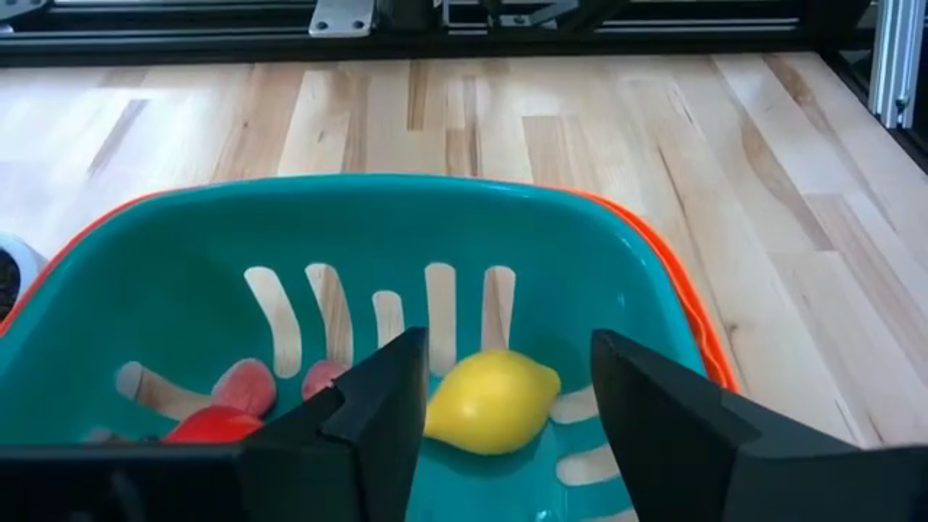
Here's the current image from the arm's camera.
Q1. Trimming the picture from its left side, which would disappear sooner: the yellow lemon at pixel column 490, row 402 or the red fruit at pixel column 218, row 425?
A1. the red fruit

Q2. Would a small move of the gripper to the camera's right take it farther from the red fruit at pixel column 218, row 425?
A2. yes

